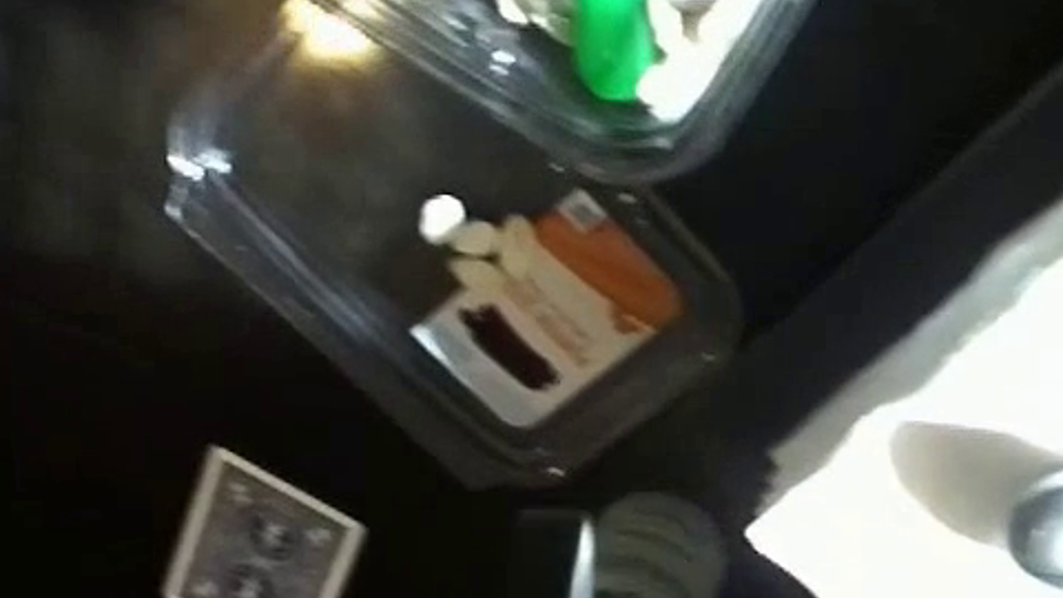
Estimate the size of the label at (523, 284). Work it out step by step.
Physical span ≈ 6.5 cm
Endpoints: (476, 223), (597, 379)
Apparent span = sqrt((597 - 476)^2 + (379 - 223)^2) = 197 px
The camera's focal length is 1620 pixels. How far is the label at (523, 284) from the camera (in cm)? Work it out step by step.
Distance = focal length * physical span / apparent span = 1620 * 6.5 / 197 = 53.5 cm
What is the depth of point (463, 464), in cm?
57.7
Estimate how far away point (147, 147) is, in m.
0.542
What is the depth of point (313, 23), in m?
0.501
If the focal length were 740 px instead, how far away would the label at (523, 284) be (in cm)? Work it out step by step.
Distance = focal length * physical span / apparent span = 740 * 6.5 / 197 = 24.4 cm
